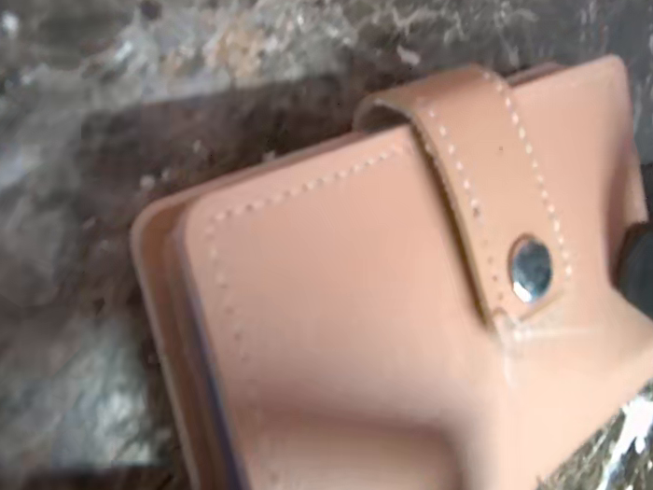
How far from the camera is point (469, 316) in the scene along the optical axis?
9.8cm

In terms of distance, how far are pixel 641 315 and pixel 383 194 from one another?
0.216 feet

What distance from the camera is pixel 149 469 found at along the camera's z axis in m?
0.096

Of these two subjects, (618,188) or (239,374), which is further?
(618,188)

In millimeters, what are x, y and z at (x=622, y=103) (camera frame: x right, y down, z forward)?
(58, -26, 118)

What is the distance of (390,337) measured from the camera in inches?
3.54

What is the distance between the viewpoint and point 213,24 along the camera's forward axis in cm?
9.1

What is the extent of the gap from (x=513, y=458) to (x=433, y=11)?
0.076 metres

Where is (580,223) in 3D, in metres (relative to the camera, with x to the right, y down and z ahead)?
(0.046, -0.004, 0.111)

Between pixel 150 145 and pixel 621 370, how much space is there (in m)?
0.094

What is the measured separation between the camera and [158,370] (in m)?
0.094

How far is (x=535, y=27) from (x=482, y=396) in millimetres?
80

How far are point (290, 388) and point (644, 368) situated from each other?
7.9 cm

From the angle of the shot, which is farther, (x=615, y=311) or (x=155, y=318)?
(x=615, y=311)

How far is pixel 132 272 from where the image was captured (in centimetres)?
9.0

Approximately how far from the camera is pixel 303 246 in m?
0.082

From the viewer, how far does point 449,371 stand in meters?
0.096

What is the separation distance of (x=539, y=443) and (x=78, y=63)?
0.091 metres

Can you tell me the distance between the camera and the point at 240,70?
9.5cm

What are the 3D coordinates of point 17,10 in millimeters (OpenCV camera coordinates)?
(-37, -27, 77)
